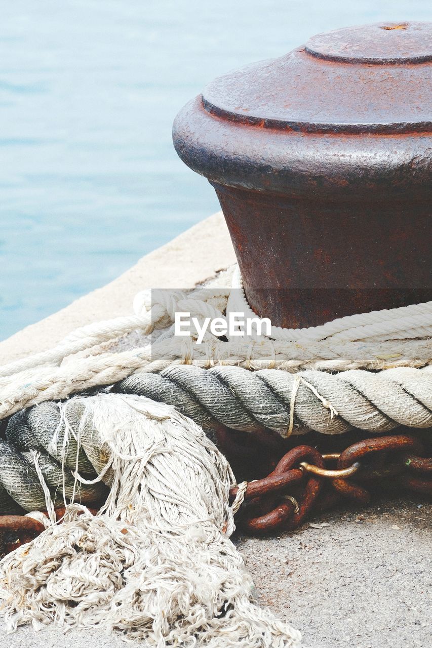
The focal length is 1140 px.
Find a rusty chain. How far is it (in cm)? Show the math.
Position in the image: (334, 480)
Edges: (240, 509), (423, 453)
Apparent size = √((423 − 240)² + (509 − 453)²) = 191 px
True size ≈ 30.0 cm
Depth = focal length × true size / apparent size = 1140 × 30.0 / 191 = 179.1 cm
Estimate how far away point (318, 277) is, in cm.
186.4
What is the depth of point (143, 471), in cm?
172.9
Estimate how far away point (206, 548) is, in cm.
164.6
